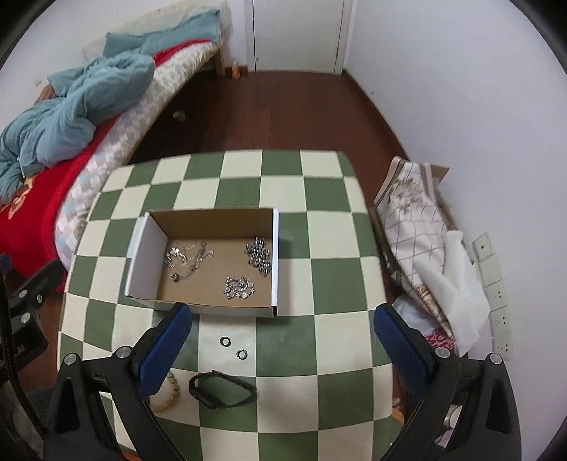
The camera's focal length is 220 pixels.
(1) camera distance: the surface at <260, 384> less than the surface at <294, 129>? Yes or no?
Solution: Yes
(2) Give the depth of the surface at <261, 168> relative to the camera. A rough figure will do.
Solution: 41 cm from the camera.
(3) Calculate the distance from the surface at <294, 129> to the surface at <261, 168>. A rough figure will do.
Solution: I'd say 97 cm.
